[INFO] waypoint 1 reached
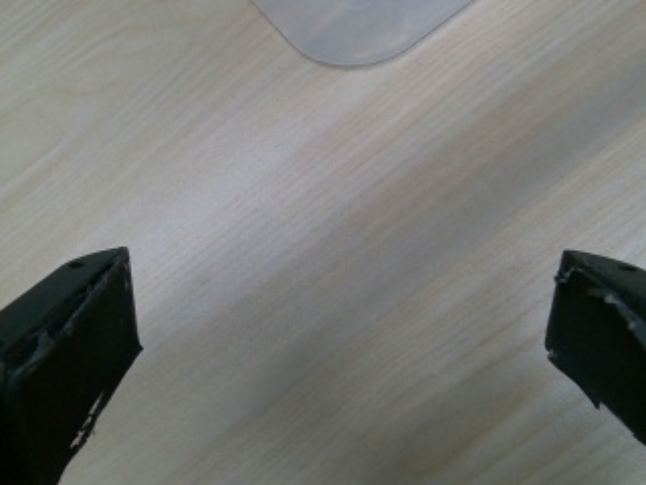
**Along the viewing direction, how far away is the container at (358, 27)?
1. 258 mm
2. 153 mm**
2. 153 mm

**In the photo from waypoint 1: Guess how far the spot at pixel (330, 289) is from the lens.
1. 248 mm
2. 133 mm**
2. 133 mm

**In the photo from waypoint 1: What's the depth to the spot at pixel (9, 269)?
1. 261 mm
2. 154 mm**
2. 154 mm

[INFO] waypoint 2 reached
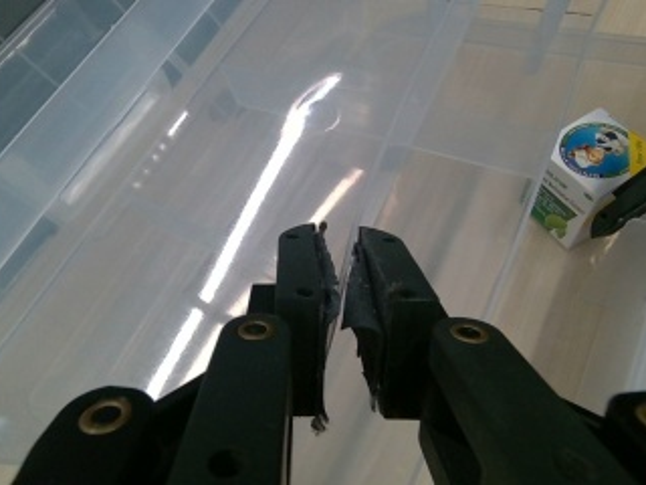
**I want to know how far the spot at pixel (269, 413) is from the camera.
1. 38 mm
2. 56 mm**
2. 56 mm

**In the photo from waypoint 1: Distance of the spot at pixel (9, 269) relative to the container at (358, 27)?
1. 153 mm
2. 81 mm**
1. 153 mm

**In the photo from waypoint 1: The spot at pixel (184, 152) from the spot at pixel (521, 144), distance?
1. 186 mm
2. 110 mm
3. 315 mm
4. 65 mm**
2. 110 mm

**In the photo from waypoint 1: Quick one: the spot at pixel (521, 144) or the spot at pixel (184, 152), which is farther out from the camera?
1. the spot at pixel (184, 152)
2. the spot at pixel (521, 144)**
1. the spot at pixel (184, 152)

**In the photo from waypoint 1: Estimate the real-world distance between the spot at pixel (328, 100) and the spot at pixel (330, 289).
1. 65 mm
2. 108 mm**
1. 65 mm

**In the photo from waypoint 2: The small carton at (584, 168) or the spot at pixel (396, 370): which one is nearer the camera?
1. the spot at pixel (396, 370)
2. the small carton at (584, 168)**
1. the spot at pixel (396, 370)

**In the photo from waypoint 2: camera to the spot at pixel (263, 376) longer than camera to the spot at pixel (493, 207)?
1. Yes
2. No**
2. No

